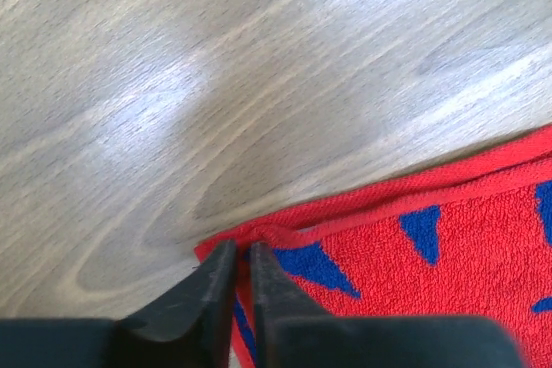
In the approach direction, what's the distance between the fingertips and the towel near (470, 235)? -> The towel near (470, 235): 0.7cm.
What lateral offset separates the towel near (470, 235) from the gripper's fingertips? -> Close to 9.1cm to the right.
